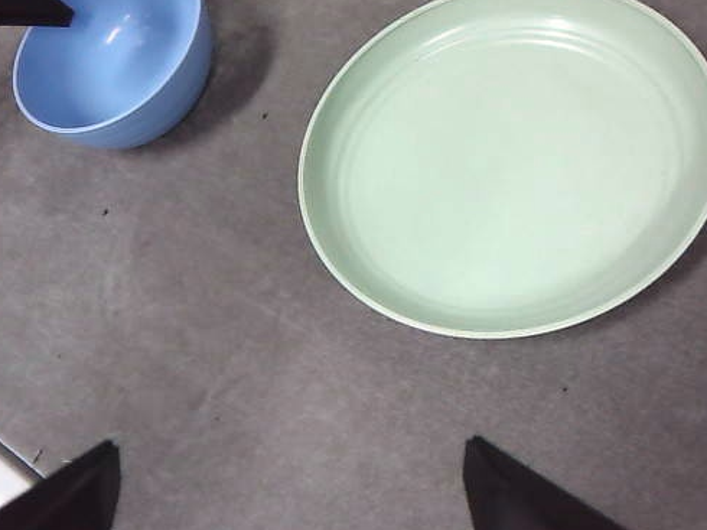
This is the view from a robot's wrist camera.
Is a bowl visible?
=> yes
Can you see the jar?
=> no
How much should the hand move in the plane normal to the approach direction to point right at the empty plate at (511, 155) (centimetres)? Use a full sentence.
=> The planar move that aligns the end effector with the empty plate at (511, 155) is 11.5cm to the right and 2.1cm up.
